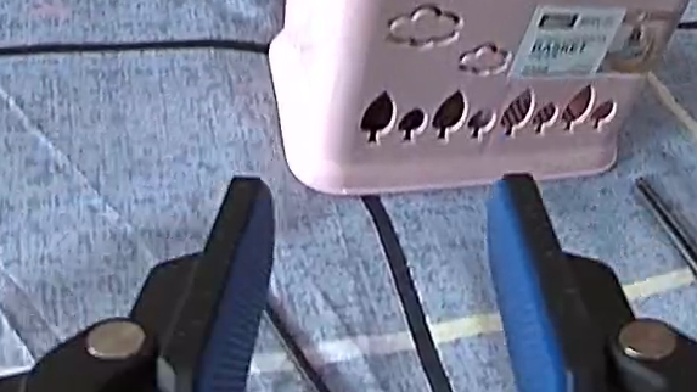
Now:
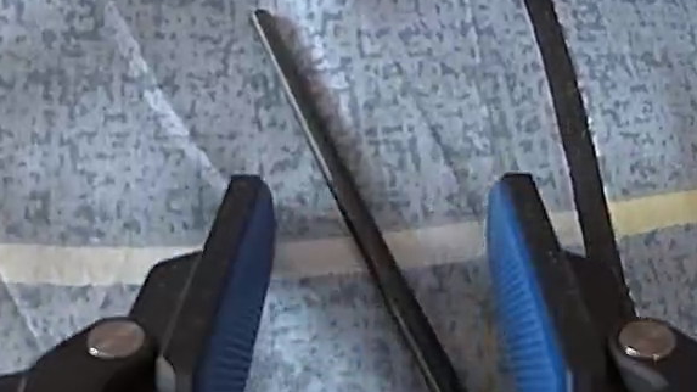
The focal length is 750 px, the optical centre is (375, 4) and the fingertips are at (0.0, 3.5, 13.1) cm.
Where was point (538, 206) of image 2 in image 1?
[388, 328]
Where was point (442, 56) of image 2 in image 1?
[326, 256]
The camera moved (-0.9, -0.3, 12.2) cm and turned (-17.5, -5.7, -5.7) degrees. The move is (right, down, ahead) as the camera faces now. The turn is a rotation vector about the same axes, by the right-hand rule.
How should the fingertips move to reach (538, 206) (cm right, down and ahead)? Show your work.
Same point in image 1: (388, 328)
Lens distortion: too large to triangulate
Depth by eye ≈ 11.1 cm
Right of the camera = (x − centre x) × depth ÷ focal length = (538 − 375) × 11.1 ÷ 750 = 2.4 cm
Down from the camera = (y − centre y) × depth ÷ focal length = (206 − 4) × 11.1 ÷ 750 = 3.0 cm
Offset = (right, down, depth) − fingertips = (2.4, 3.0, 11.1) − (0.0, 3.5, 13.1) = (2.4, -0.5, -2.0) cm
Between the fingers? maybe
